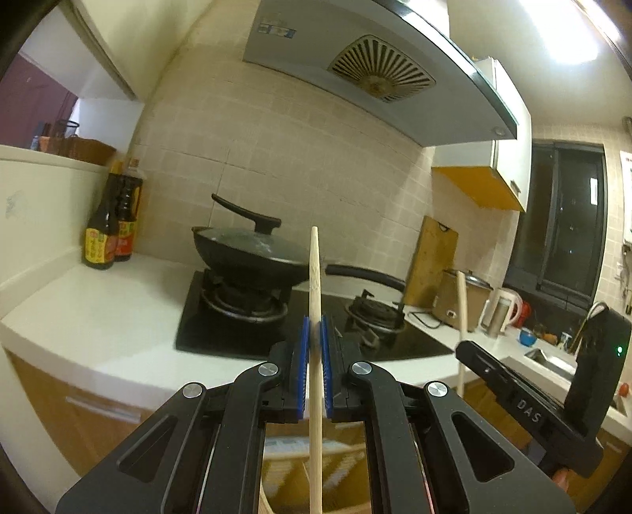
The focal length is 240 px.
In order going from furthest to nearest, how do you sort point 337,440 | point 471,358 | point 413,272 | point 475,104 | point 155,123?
point 413,272, point 155,123, point 475,104, point 337,440, point 471,358

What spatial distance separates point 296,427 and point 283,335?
194mm

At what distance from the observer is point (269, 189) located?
81.1 cm

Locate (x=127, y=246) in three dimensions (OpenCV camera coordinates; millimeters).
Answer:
(-545, -47, 549)

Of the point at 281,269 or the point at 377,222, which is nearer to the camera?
the point at 281,269

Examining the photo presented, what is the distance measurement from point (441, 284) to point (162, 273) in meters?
1.104

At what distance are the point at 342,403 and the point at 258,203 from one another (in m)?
0.810

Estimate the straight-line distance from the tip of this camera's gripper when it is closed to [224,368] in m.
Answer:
0.271

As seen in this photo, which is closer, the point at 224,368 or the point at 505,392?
the point at 505,392

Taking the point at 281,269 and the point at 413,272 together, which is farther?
the point at 413,272

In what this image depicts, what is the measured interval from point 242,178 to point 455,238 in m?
1.150

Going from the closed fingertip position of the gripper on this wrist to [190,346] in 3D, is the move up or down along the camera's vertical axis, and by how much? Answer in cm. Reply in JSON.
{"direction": "down", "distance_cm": 10.0}

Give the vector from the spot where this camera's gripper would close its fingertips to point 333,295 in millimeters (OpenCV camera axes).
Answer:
(68, 91, 782)

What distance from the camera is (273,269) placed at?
463 mm

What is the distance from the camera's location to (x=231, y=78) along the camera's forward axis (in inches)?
25.39

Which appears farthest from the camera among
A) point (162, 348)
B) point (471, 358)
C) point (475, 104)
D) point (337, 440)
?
point (475, 104)

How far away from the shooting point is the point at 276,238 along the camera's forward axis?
0.559m

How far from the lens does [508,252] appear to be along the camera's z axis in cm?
122.1

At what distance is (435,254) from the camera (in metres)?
1.160

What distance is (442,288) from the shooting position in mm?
1006

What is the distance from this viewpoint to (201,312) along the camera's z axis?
459mm

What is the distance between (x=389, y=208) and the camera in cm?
101.8

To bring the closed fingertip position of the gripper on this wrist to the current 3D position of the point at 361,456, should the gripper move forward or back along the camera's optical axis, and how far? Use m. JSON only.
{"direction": "forward", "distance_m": 0.075}

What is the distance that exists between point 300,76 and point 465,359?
3.158 feet

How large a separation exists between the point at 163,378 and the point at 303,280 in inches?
14.20

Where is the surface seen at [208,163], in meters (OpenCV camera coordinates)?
(-0.358, -0.330, 0.709)

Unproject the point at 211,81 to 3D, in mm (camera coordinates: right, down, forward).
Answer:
(-367, -636, 622)
